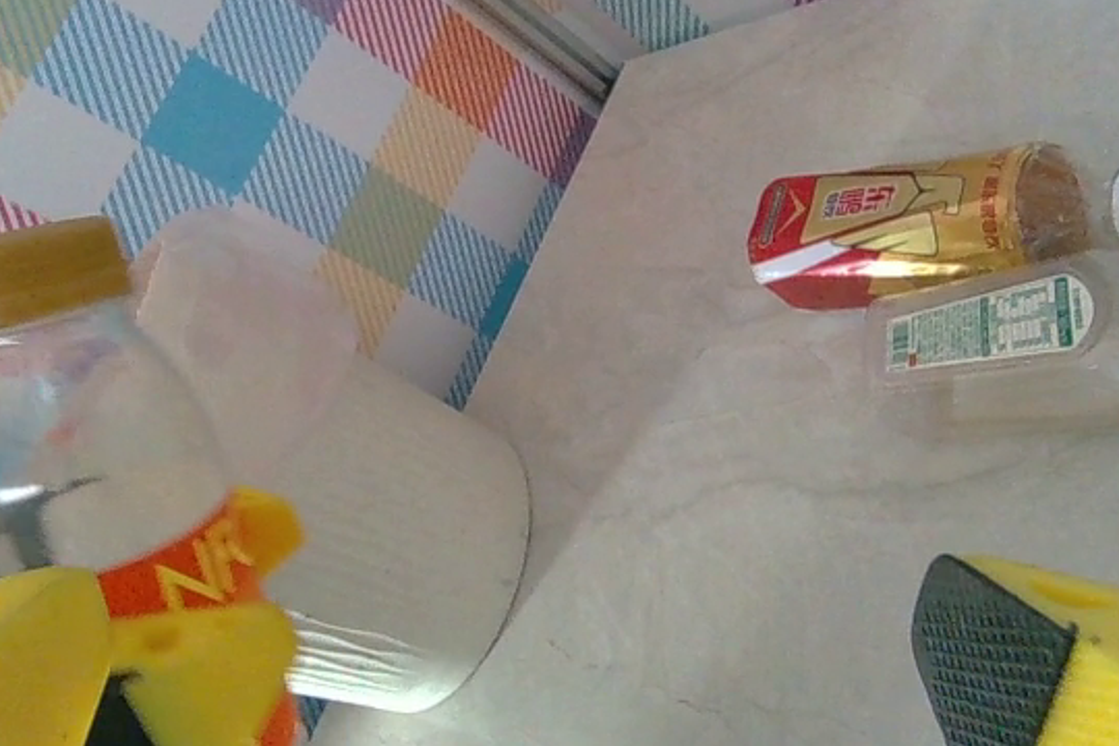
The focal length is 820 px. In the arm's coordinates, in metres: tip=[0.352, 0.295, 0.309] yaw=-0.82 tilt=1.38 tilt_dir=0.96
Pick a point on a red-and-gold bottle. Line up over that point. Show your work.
Red-and-gold bottle: pixel (902, 231)
Spot straight below the gripper: below the picture
Gap right in the picture ≈ 0.017 m
Gap up in the picture ≈ 0.245 m
Picture right, in the arm's axes = (cos(yaw), sin(yaw)) = (cos(-0.82), sin(-0.82)) = (0.682, -0.731)
Picture up, in the arm's axes = (-sin(yaw), cos(yaw)) = (0.731, 0.682)
Move = gap right · picture right + gap up · picture up = 0.017 · (0.682, -0.731) + 0.245 · (0.731, 0.682) = (0.191, 0.155) m
Target = tip + move = (0.352, 0.295) + (0.191, 0.155) = (0.543, 0.450) m
Distance to move = √(0.191² + 0.155²) = 0.246 m
Lined up before the move (within 0.02 m)? 0.246 ≥ 0.02, so no
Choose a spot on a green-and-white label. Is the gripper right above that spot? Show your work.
Green-and-white label: pixel (995, 324)
Spot straight below the gripper: below the picture
Gap right in the picture ≈ 0.028 m
Gap up in the picture ≈ 0.179 m
Picture right, in the arm's axes = (cos(yaw), sin(yaw)) = (cos(-0.82), sin(-0.82)) = (0.682, -0.731)
Picture up, in the arm's axes = (-sin(yaw), cos(yaw)) = (0.731, 0.682)
Move = gap right · picture right + gap up · picture up = 0.028 · (0.682, -0.731) + 0.179 · (0.731, 0.682) = (0.150, 0.102) m
Target = tip + move = (0.352, 0.295) + (0.150, 0.102) = (0.502, 0.397) m
Distance to move = √(0.150² + 0.102²) = 0.181 m
Lined up (within 0.02 m)? 0.181 ≥ 0.02, so no
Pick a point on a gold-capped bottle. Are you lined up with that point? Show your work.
Gold-capped bottle: pixel (65, 419)
Spot straight below the gripper: below the picture
Gap right in the picture ≈ -0.103 m
Gap up in the picture ≈ 0.069 m
Picture right, in the arm's axes = (cos(yaw), sin(yaw)) = (cos(-0.82), sin(-0.82)) = (0.682, -0.731)
Picture up, in the arm's axes = (-sin(yaw), cos(yaw)) = (0.731, 0.682)
Move = gap right · picture right + gap up · picture up = -0.103 · (0.682, -0.731) + 0.069 · (0.731, 0.682) = (-0.020, 0.122) m
Target = tip + move = (0.352, 0.295) + (-0.020, 0.122) = (0.332, 0.417) m
Distance to move = √((-0.020)² + 0.122²) = 0.124 m
Lined up (within 0.02 m)? 0.124 ≥ 0.02, so no
